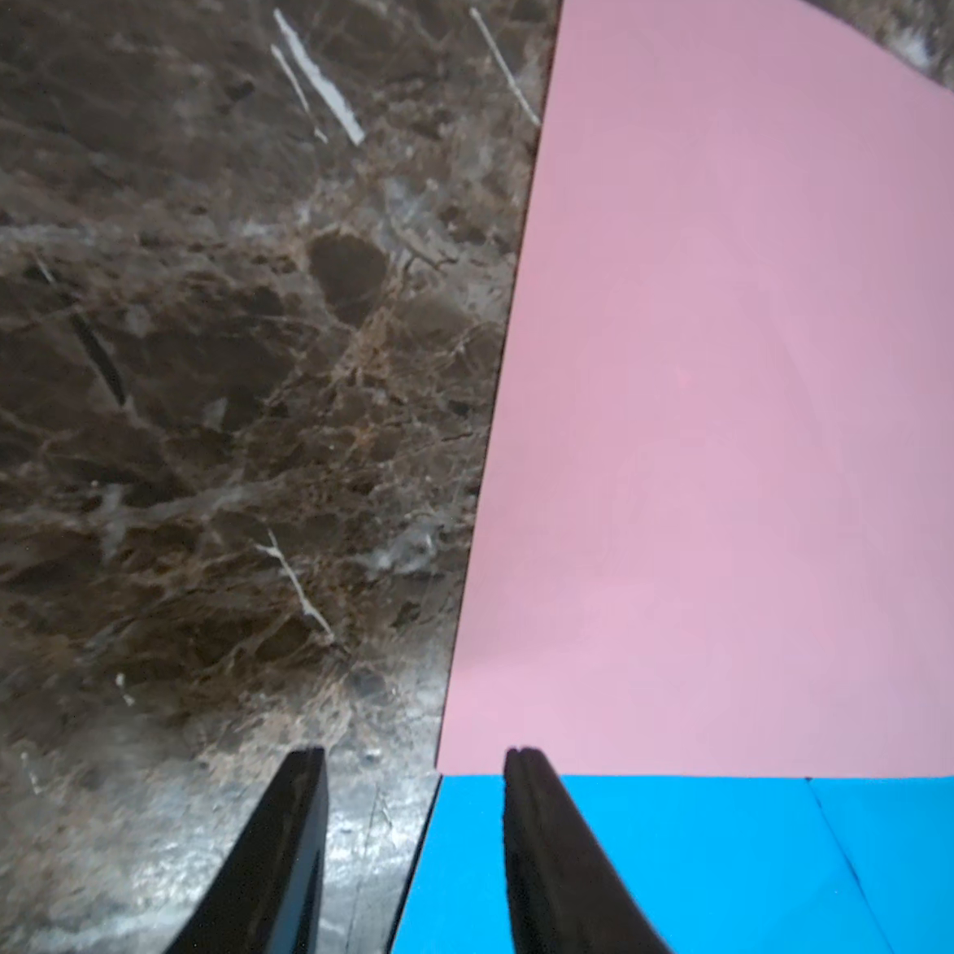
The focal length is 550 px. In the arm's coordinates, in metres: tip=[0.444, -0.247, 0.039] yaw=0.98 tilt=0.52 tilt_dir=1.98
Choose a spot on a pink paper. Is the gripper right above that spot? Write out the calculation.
Pink paper: pixel (769, 396)
Where the gripper would land: (379, 710)
Error right in the image ~ 0.106 m
Error up in the image ~ 0.066 m
Image right, in the arm's axes = (cos(yaw), sin(yaw)) = (cos(0.98), sin(0.98)) = (0.557, 0.830)
Image up, in the arm's axes = (-sin(yaw), cos(yaw)) = (-0.830, 0.557)
Move = error right * image right + error up * image up = 0.106 * (0.557, 0.830) + 0.066 * (-0.830, 0.557) = (0.004, 0.125) m
Goal = tip + move = (0.444, -0.247) + (0.004, 0.125) = (0.448, -0.122) m
Length of the move = sqrt(0.004**2 + 0.125**2) = 0.125 m
Lined up (within 0.02 m)? 0.125 >= 0.02, so no
